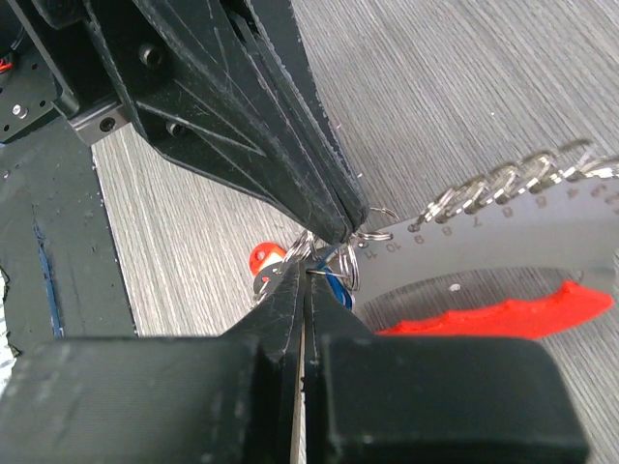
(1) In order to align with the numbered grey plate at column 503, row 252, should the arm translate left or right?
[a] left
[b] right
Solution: b
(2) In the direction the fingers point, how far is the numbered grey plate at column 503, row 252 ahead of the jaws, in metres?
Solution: 0.019 m
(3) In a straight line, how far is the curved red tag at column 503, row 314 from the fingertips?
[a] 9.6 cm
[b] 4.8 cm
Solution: a
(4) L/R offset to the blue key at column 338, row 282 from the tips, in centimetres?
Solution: 1.3 cm to the right
